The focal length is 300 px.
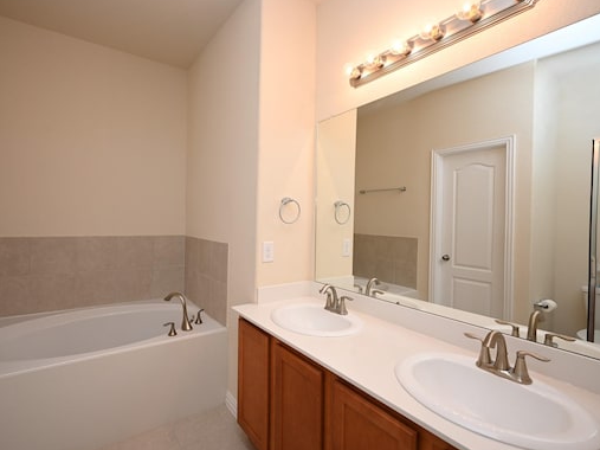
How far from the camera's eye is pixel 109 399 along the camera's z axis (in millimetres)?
1695

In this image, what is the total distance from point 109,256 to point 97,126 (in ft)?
3.75

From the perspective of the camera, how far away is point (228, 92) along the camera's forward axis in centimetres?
212

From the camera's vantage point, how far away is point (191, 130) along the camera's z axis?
2774 millimetres

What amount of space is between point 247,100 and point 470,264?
1.57 m

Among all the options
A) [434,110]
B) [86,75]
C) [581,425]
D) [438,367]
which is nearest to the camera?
[581,425]

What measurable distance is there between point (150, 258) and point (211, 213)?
0.89 meters

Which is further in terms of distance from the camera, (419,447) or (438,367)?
(438,367)

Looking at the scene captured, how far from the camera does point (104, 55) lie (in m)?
2.47

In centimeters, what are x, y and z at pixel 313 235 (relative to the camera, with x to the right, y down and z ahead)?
(8, 7, 206)

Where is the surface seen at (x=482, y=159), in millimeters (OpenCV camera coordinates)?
(753, -275, 1276)

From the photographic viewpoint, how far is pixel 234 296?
6.65 ft

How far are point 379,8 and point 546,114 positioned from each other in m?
1.05

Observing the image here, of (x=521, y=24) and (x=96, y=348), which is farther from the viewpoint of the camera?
(x=96, y=348)

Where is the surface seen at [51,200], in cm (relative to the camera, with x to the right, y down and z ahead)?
(-202, -20, 228)

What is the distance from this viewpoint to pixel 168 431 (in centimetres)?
183

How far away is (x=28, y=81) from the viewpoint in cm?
216

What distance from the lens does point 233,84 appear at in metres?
2.06

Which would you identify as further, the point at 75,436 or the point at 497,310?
the point at 75,436

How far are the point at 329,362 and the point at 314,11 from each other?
2.17m

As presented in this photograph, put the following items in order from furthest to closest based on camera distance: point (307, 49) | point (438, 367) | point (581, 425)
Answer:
1. point (307, 49)
2. point (438, 367)
3. point (581, 425)

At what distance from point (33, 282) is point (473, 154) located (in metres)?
3.10

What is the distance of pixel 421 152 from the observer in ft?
4.96
